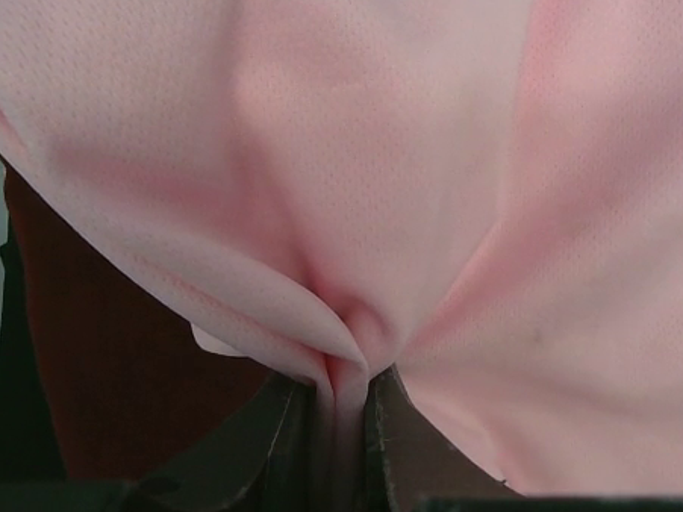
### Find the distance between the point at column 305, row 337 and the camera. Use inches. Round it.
4 inches

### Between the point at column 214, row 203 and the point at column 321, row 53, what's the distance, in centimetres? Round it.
4 centimetres

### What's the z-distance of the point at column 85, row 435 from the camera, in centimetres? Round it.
20 centimetres

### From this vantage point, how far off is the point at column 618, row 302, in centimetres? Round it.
15 centimetres

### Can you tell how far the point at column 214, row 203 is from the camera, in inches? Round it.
5 inches

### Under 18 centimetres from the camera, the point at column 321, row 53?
Yes

